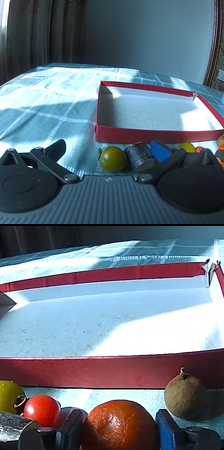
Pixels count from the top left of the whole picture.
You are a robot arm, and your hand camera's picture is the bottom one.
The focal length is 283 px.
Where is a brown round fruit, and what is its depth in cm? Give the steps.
Pixel: (184, 396)
Edges: (167, 384), (203, 409)
Span in the image = sqrt((203 - 167)**2 + (409 - 384)**2) = 44 px
Actual span ~ 2.8 cm
Distance = focal length * actual span / span in the image = 283 * 2.8 / 44 = 18.0 cm
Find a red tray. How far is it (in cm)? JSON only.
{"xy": [85, 369], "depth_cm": 21.1}
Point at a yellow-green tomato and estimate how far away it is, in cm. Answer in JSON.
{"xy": [2, 396], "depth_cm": 18.8}
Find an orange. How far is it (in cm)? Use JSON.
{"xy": [120, 437], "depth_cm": 11.9}
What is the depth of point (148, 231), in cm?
117.6
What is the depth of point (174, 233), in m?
1.112
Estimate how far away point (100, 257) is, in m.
0.523
